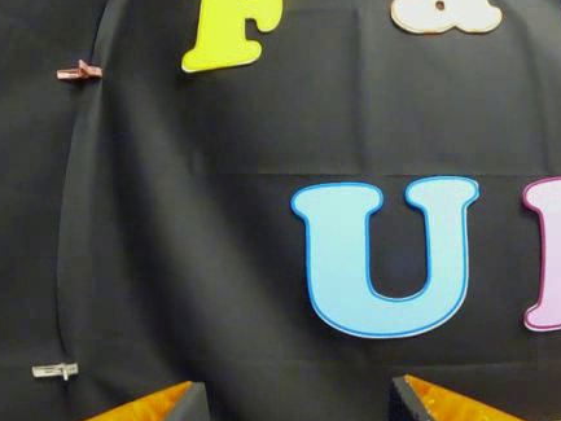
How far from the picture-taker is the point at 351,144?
73.3cm

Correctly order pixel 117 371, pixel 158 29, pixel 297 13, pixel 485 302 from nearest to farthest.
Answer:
pixel 485 302, pixel 117 371, pixel 297 13, pixel 158 29

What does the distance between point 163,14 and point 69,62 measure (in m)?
0.277

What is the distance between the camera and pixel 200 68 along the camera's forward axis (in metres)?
0.836

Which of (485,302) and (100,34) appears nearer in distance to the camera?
(485,302)

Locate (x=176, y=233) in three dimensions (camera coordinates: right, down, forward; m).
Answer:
(-0.195, 0.051, 0.761)

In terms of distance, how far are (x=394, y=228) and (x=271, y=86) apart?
39.9 cm

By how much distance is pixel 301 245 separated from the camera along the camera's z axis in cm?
71.6

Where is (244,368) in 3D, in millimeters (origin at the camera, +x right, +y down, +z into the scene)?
(-66, 319, 684)

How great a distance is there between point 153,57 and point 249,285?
0.631 meters

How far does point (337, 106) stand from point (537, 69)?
0.427 m

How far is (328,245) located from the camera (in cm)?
70.5

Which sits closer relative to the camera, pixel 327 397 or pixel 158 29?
pixel 327 397

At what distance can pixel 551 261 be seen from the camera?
1.941 feet

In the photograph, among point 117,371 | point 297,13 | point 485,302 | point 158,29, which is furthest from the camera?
point 158,29

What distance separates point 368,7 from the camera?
786 millimetres

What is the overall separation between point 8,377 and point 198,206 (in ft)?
1.752

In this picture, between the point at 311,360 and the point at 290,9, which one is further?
the point at 290,9

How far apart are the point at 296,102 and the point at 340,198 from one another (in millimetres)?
233

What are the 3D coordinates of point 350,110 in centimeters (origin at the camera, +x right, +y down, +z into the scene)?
(13.0, -21.2, 74.6)

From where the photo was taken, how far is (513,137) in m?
0.662

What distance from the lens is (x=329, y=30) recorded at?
2.603 feet

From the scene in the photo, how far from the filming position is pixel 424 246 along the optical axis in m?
0.661
